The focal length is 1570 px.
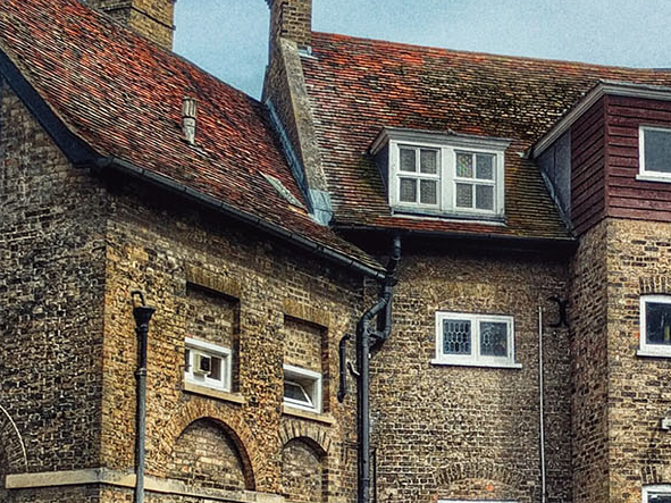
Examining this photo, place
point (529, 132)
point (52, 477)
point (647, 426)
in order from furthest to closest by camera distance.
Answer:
point (529, 132)
point (647, 426)
point (52, 477)

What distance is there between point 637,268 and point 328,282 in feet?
14.9

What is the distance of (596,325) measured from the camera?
75.6ft

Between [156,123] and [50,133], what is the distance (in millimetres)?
2887

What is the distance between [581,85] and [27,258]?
1295 cm

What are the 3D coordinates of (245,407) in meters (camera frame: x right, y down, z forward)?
(-1.16, 2.02, 20.49)

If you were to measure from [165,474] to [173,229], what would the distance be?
10.0 ft

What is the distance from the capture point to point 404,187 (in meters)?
24.8

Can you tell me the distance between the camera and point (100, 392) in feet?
59.2

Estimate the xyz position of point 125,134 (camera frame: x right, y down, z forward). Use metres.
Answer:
(-2.64, -1.46, 20.21)

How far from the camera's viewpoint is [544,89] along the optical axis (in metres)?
28.3

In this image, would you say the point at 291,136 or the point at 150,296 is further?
the point at 291,136

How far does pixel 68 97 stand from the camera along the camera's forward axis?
65.6 ft

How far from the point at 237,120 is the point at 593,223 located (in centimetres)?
603

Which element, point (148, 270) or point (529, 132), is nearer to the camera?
point (148, 270)

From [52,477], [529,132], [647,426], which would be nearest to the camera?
[52,477]

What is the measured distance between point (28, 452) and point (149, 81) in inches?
279

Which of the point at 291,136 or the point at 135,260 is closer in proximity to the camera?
the point at 135,260

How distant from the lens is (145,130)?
21181mm

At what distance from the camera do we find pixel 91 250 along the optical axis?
61.0ft

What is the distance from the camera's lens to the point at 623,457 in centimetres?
2215

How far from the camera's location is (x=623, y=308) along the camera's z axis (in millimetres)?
22703

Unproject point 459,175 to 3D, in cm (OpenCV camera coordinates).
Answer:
(197, -120, 2499)
